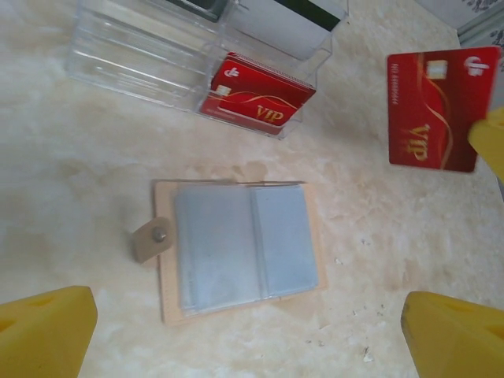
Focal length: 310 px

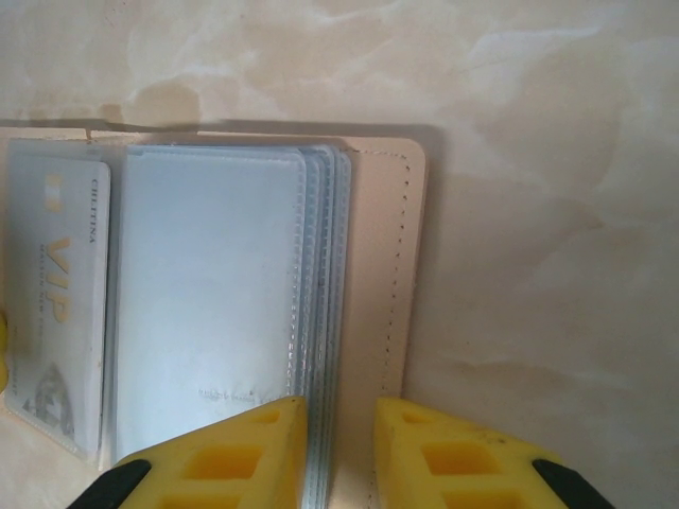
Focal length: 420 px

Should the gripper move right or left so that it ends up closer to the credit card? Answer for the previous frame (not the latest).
right
